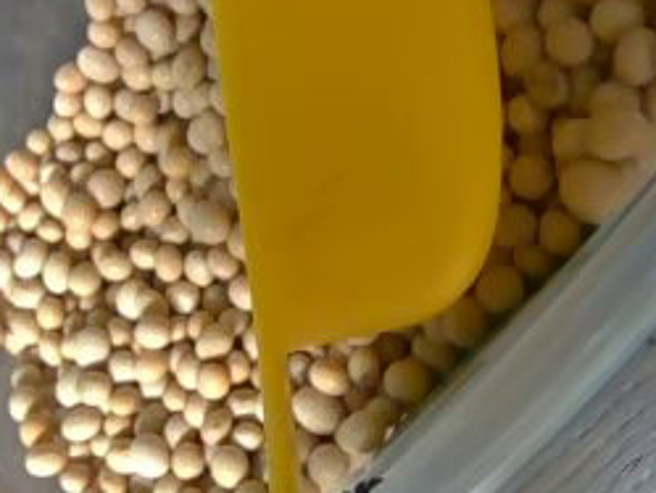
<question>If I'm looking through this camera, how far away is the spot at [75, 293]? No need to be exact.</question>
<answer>17 centimetres.</answer>
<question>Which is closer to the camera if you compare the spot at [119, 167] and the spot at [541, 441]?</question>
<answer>The spot at [541, 441].</answer>
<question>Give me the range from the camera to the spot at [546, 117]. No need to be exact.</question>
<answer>12 centimetres.</answer>
